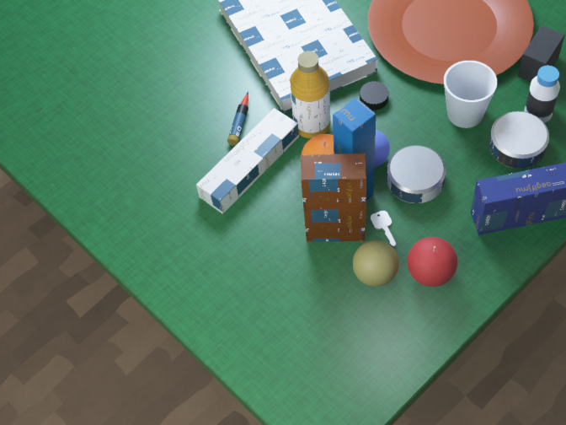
Operator: Tell me the distance between the camera and the bottle located at (x=310, y=96). No need to be exact. Use a full sentence.
Robot: The bottle located at (x=310, y=96) lies at roughly 1.4m from the camera.
Operator: what depth is the box located at (x=334, y=196) at
No need to be exact. Use a full sentence.
Robot: The distance from the camera to the box located at (x=334, y=196) is 1.3m.
Operator: does the camera sit more than 3.5m from the marker located at (x=238, y=121)
True or false?
Robot: False.
Operator: Distance of the point at (x=299, y=107) from the lens? No need to be exact. Use a full sentence.
Robot: By my estimate, the point at (x=299, y=107) is 1.4m from the camera.
